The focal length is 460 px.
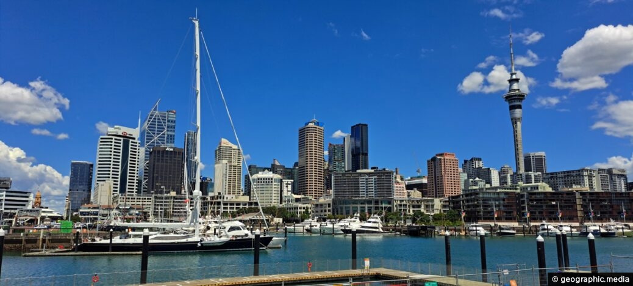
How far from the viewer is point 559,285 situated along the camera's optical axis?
19672mm

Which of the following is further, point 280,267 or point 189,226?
point 189,226

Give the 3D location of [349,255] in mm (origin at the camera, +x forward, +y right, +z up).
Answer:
(77250, 5422, -18697)

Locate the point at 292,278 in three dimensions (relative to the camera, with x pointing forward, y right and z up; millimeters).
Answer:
(38031, -1971, -11100)

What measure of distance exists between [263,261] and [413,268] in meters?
29.8

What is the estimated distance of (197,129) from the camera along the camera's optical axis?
66.8m

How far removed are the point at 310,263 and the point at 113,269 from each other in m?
26.5

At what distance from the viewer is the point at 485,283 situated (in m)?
32.2

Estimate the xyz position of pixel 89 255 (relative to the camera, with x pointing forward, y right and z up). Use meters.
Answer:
(68.44, -33.44, -16.56)

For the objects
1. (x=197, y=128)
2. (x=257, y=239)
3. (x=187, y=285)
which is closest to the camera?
(x=187, y=285)

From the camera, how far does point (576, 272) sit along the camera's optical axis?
1984 cm

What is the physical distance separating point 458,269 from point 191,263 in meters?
36.3

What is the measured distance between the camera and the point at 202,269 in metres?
51.5

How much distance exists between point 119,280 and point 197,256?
29.4 metres

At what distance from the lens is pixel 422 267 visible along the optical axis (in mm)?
41406

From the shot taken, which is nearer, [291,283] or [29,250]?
[291,283]

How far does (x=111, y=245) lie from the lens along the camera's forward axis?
70250mm

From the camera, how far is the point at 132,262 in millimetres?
61750

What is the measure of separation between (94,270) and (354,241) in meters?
30.8

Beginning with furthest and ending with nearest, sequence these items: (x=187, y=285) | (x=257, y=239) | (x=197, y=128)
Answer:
1. (x=197, y=128)
2. (x=257, y=239)
3. (x=187, y=285)

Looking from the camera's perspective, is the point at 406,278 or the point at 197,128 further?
the point at 197,128

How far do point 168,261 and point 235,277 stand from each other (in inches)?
1127

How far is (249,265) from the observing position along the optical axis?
133 feet
